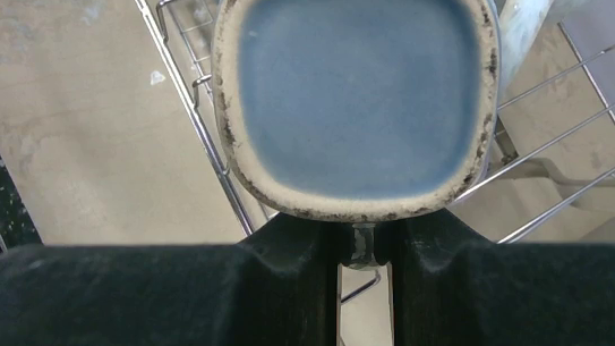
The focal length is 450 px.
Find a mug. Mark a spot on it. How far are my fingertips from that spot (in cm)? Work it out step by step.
Where the fingertips would meet: pixel (365, 161), depth ≈ 15.0 cm
Mug: pixel (357, 48), depth ≈ 7.8 cm
Ahead = object depth − fingertip depth = 7.8 − 15.0 = -7.2 cm
Right of the fingertips ≈ -0.1 cm
Down from the fingertips ≈ -2.7 cm
Distance = √(ahead² + right² + down²) = √((-7.2)² + (-0.1)² + (-2.7)²) = 7.7 cm
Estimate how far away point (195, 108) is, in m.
0.17
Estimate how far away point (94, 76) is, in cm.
51.1
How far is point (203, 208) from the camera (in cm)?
50.7
